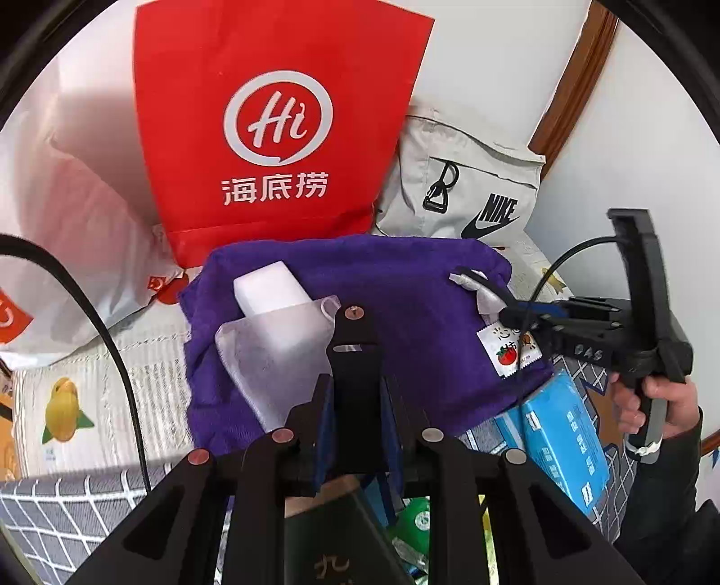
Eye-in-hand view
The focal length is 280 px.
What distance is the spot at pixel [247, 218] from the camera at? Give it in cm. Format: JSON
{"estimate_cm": 23.8}

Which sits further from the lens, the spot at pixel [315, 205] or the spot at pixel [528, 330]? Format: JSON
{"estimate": "spot at pixel [315, 205]"}

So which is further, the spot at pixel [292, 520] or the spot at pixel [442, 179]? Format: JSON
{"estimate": "spot at pixel [442, 179]"}

